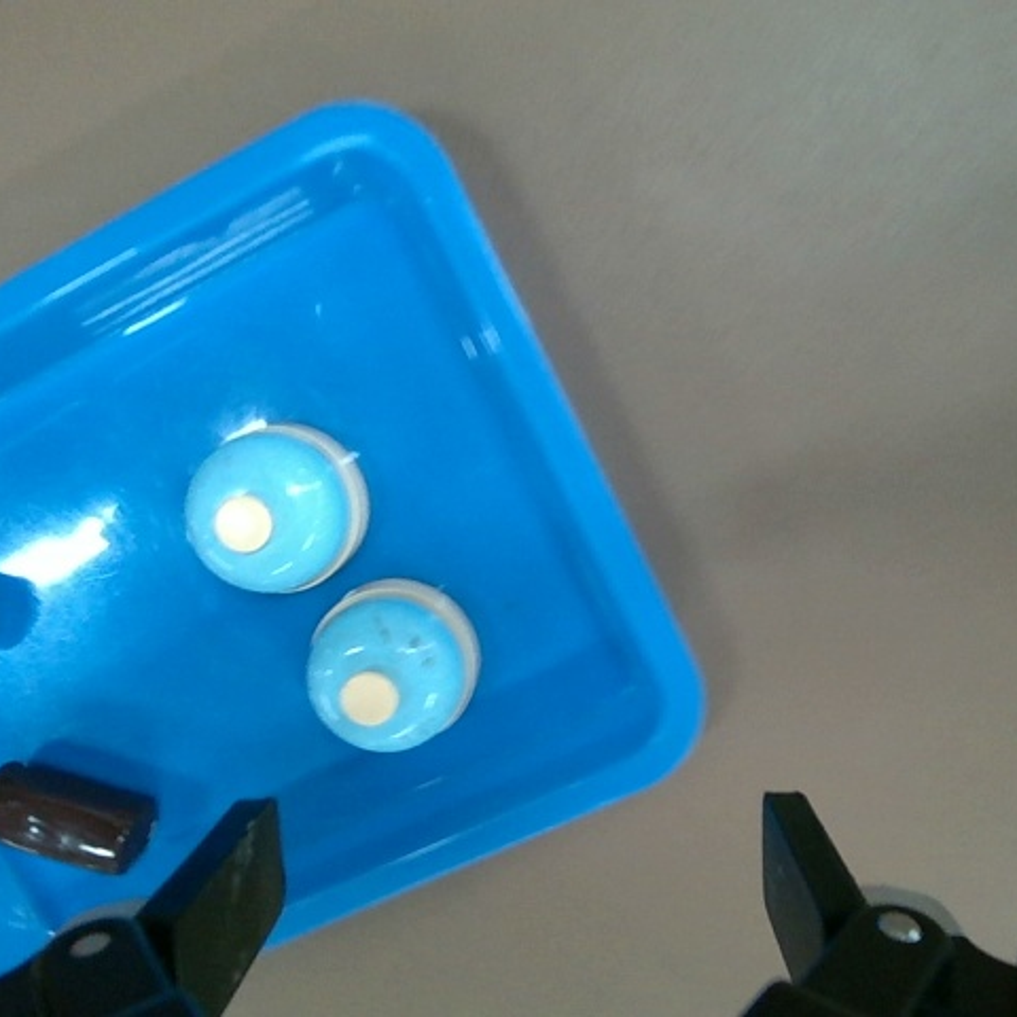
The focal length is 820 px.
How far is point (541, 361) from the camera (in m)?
0.277
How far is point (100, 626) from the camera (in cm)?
33.2
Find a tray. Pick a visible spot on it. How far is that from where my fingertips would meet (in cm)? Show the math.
Where the fingertips would meet: at (520, 810), depth ~ 16.4 cm
Tray: at (149, 342), depth ~ 31.0 cm
Forward = object depth - fingertip depth = 31.0 - 16.4 = 14.6 cm
Right of the fingertips ~ -15.1 cm
Down from the fingertips ~ -12.4 cm
Total distance = sqrt(forward**2 + right**2 + down**2) = sqrt(14.6**2 + (-15.1)**2 + (-12.4)**2) = 24.4 cm
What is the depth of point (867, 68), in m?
0.286
